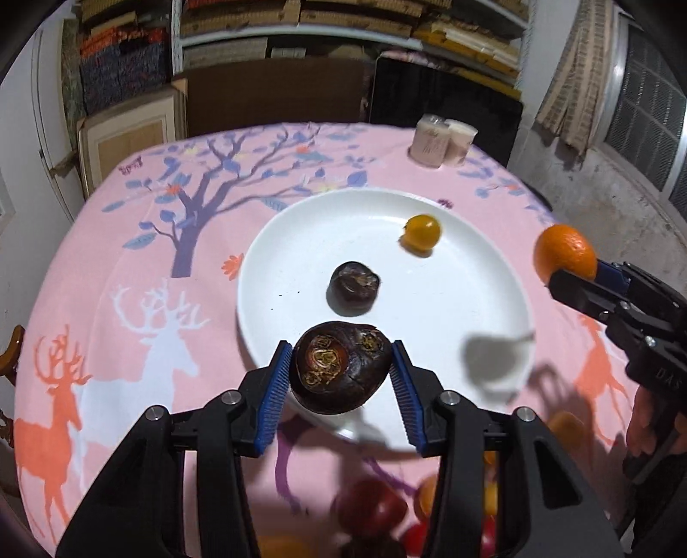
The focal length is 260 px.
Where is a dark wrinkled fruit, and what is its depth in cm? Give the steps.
Position in the image: (342, 361)
Edges: (291, 363), (387, 374)
Span in the image = √((387 − 291)² + (374 − 363)²) = 97 px
Actual span ≈ 4.1 cm
Depth = focal length × actual span ÷ span in the image = 260 × 4.1 ÷ 97 = 11.0 cm
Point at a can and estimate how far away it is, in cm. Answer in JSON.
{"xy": [433, 134], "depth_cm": 39.0}
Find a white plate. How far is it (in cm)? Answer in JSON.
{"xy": [456, 307], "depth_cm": 22.9}
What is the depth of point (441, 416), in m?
0.07
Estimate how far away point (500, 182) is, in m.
0.45
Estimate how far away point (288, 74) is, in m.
0.89
